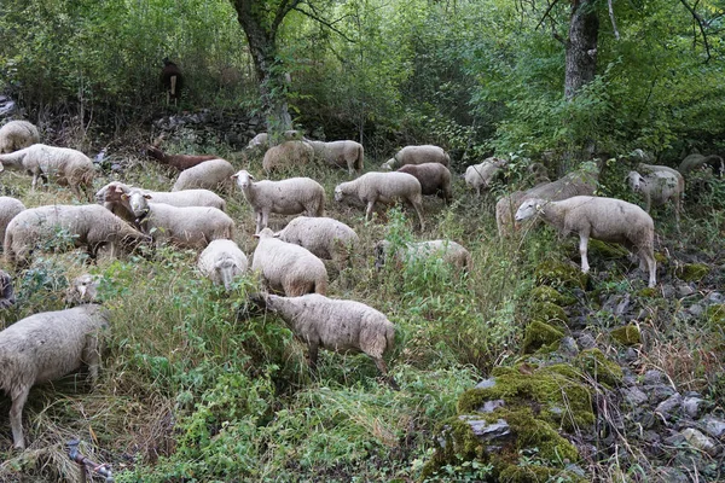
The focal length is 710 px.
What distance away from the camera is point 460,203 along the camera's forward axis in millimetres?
10797

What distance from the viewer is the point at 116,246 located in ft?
28.3

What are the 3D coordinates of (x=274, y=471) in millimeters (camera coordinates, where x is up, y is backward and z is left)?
(-1564, -4816, 595)

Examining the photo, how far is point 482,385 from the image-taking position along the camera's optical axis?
4.98 meters

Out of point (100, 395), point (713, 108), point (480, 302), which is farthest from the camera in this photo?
point (713, 108)

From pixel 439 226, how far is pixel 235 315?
4.22 meters

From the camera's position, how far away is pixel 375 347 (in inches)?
239

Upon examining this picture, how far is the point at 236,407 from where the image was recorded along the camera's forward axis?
5.57 m

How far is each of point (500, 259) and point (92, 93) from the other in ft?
32.1

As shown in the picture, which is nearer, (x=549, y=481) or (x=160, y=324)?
(x=549, y=481)

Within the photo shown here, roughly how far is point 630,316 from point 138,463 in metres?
4.48

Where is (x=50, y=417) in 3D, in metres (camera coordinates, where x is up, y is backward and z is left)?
(-1.41, -5.70, 2.51)

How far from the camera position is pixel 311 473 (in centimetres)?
471

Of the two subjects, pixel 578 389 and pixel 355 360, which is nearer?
pixel 578 389

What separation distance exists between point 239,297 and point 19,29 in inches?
420

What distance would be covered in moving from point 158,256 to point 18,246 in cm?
152

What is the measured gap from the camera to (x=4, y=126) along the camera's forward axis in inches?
494

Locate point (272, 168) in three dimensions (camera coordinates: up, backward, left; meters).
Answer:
(1.27, -12.31, 1.56)

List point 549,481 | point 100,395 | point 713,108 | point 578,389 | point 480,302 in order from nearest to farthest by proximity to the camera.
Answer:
point 549,481 < point 578,389 < point 100,395 < point 480,302 < point 713,108

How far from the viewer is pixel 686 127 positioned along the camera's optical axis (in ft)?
39.4

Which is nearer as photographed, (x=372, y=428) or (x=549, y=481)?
(x=549, y=481)

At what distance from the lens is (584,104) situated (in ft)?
30.0

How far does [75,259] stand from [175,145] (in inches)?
251
